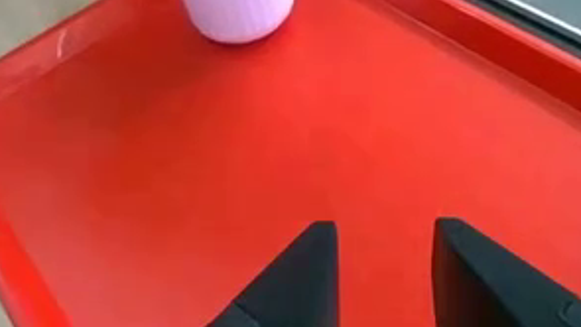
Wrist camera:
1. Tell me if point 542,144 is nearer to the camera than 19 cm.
No.
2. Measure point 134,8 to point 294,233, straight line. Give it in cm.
Approx. 27.1 cm.
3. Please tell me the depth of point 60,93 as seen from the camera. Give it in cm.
Approx. 49.8 cm.
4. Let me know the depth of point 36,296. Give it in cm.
Approx. 38.2 cm.
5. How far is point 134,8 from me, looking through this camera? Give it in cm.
Approx. 54.0 cm.
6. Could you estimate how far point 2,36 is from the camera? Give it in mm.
Approx. 568 mm.
